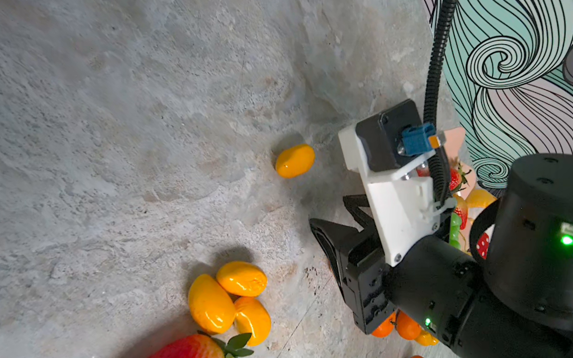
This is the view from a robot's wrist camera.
Operator: Say how far the spot at (x=424, y=283) is from the spot at (x=178, y=294). Report lengths in cm. A rough figure will do. Just the number.
Robot: 16
Operator: At what distance from the camera does the spot at (x=92, y=346) appear? Report lengths in cm. A rough figure will do. Just the number.
Robot: 17
Operator: Who's closer to the camera, the spot at (x=336, y=24) or the spot at (x=178, y=294)?
Robot: spot at (x=178, y=294)
Operator: Measure how far the spot at (x=56, y=128) and the spot at (x=336, y=24) are from each other. Report lengths in cm. A rough figure will do. Just the number.
Robot: 25
Operator: I'd like the distance from the camera to the spot at (x=213, y=133). Report lengths in cm. A rough figure will do. Just the number.
Robot: 23
Operator: Is the camera more than 30cm away from the spot at (x=424, y=283)? Write 1 for yes and 0 for no.
Robot: 0
Operator: Please determine how far apart the spot at (x=78, y=229) and the spot at (x=213, y=133) are. Report lengths in cm. A rough figure will do. Just the number.
Robot: 9
Operator: what is distance of the spot at (x=56, y=128) to the camera
Report lengths in cm. A rough figure will do. Just the number.
Robot: 17
